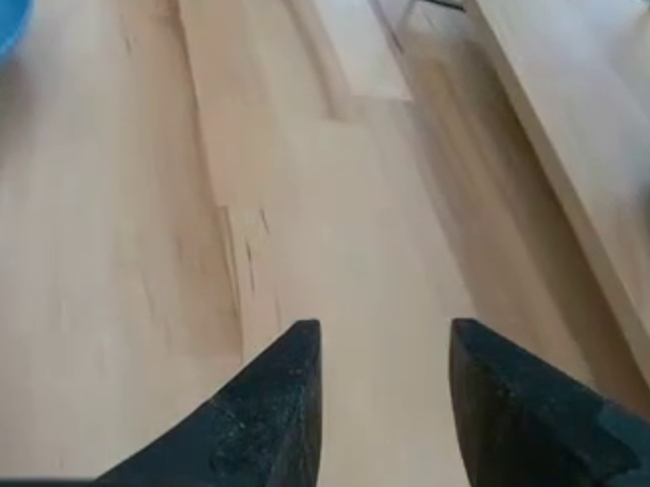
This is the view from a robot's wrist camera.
Distance from camera to the spot at <344, 432>: does it exceed 50 centimetres? Format: JSON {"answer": false}
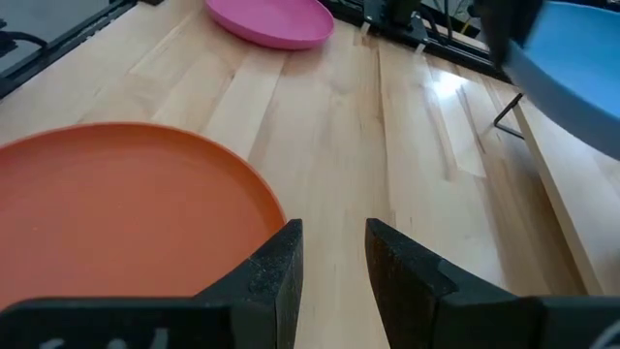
Distance from camera to the spot at <225, 295>: does it exceed 4 centimetres? Format: JSON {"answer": true}
